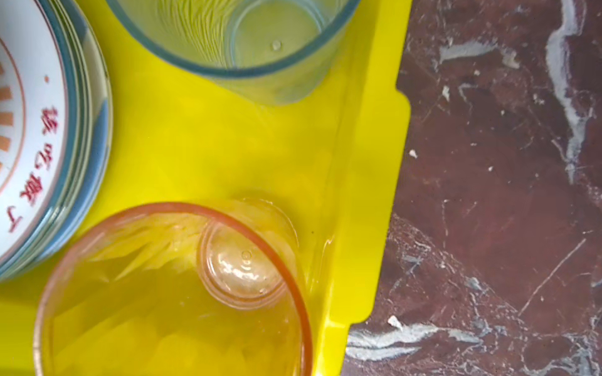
**How much distance lies between the surface at 115,148 and the surface at 555,326, point to point? No need to be exact. Write numbers in words.**
Thirty centimetres

**I need to know which is nearer the camera, the surface at 263,204 or the surface at 345,173.**
The surface at 345,173

**Range to the surface at 115,148? No need to be exact. Write numbers in words.**
Twenty-seven centimetres

**please estimate depth for the surface at 594,123
No need to be exact. Write numbers in words.**
Twenty-six centimetres

**Is the surface at 390,271 in excess of 13 centimetres from the lens?**
Yes

**Can you measure the surface at 390,271 to the surface at 345,173? No need to be exact. Write numbers in words.**
Eleven centimetres

